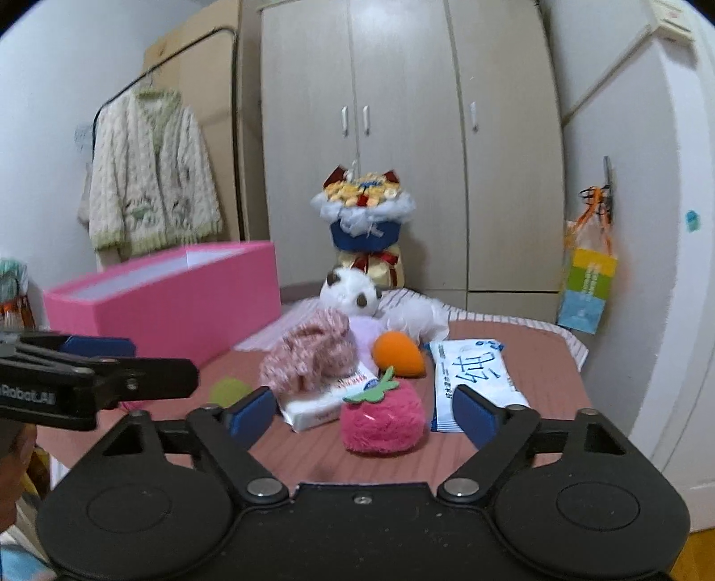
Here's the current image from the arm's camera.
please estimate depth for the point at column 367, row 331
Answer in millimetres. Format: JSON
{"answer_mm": 345}
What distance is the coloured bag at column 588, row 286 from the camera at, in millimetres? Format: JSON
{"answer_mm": 612}
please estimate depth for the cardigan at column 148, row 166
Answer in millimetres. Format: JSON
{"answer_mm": 924}
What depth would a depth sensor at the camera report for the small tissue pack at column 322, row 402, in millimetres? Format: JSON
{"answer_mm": 246}
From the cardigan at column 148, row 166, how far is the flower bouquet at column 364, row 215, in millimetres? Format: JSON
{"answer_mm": 828}
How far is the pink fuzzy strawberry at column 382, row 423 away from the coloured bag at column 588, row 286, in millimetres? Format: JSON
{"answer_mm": 648}
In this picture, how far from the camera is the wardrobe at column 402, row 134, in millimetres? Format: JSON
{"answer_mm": 973}
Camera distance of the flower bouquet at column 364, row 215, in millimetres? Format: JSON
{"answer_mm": 818}
